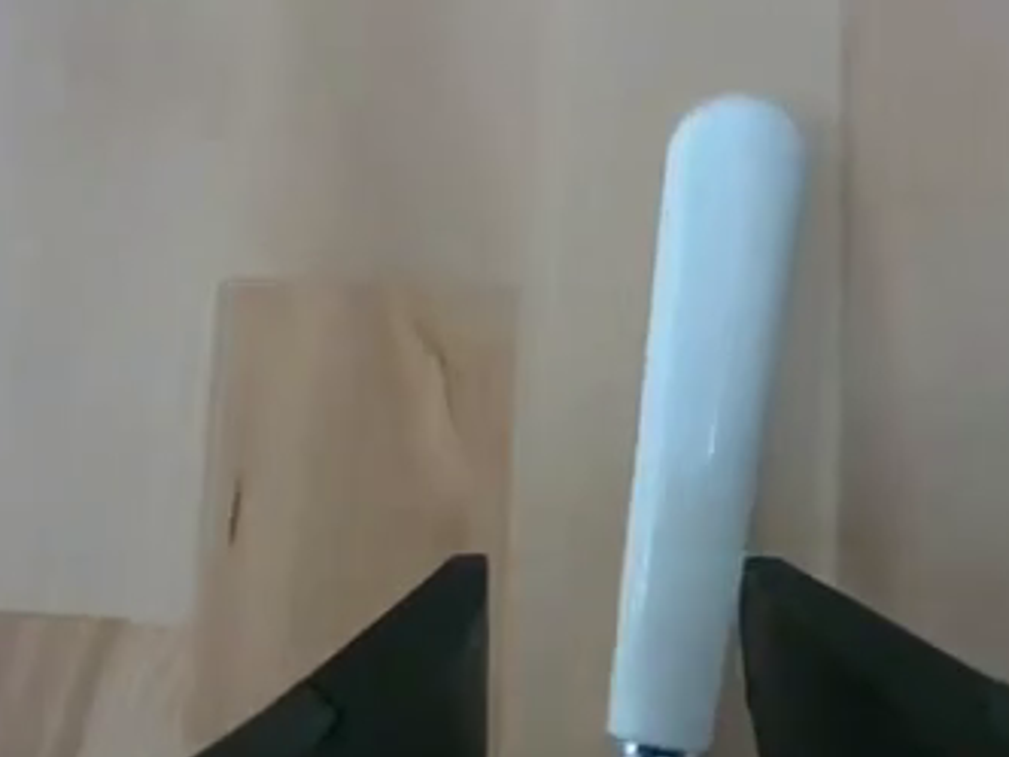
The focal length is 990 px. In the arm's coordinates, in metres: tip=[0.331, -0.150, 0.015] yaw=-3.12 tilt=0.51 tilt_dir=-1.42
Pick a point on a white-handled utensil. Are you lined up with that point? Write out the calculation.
White-handled utensil: pixel (703, 418)
Where the gripper would land: (617, 594)
Offset right in the picture ≈ 0.011 m
Offset up in the picture ≈ 0.023 m
Picture right, in the arm's axes = (cos(yaw), sin(yaw)) = (cos(-3.12), sin(-3.12)) = (-1.000, -0.022)
Picture up, in the arm's axes = (-sin(yaw), cos(yaw)) = (0.022, -1.000)
Move = offset right * picture right + offset up * picture up = 0.011 * (-1.000, -0.022) + 0.023 * (0.022, -1.000) = (-0.010, -0.023) m
New position = tip + move = (0.331, -0.150) + (-0.010, -0.023) = (0.321, -0.173) m
Distance to move = sqrt((-0.010)^2 + (-0.023)^2) = 0.025 m
Lined up (within 0.02 m)? 0.025 >= 0.02, so no
